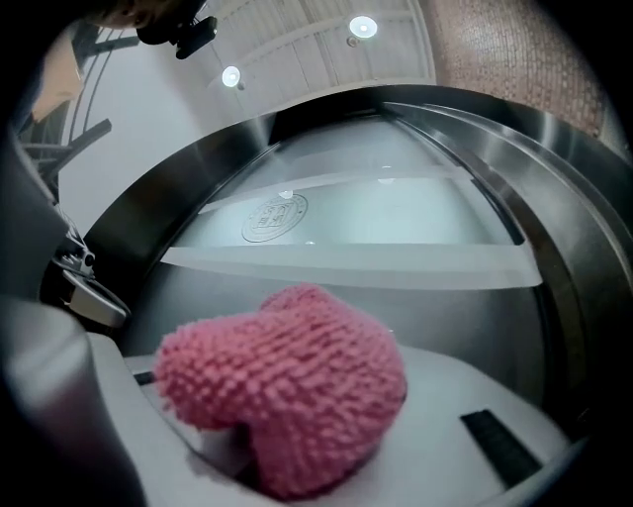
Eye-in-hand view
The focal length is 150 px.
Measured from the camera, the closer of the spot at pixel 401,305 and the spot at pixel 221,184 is the spot at pixel 401,305.
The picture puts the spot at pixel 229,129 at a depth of 577 millimetres.
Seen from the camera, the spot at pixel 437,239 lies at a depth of 132 millimetres.
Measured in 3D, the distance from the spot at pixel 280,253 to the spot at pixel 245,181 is 417 millimetres.
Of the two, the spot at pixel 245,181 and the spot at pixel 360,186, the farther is the spot at pixel 245,181.
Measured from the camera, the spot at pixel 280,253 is 188 millimetres away.
